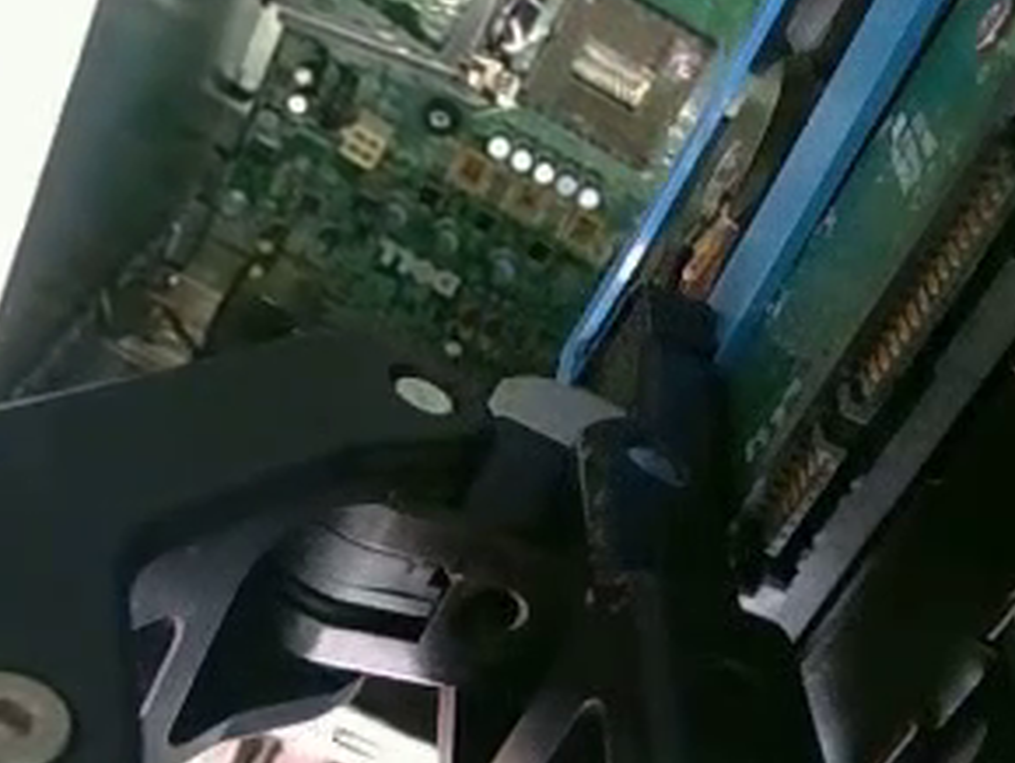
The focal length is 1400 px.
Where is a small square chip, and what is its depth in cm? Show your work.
Position in the image: (614, 78)
Endpoints: (585, 135), (656, 10)
Apparent span = sqrt((656 - 585)^2 + (135 - 10)^2) = 144 px
Physical span ≈ 4.0 cm
Depth = focal length * physical span / apparent span = 1400 * 4.0 / 144 = 38.9 cm
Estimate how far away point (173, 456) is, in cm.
9.1
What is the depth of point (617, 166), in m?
0.407
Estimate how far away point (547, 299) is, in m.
0.430
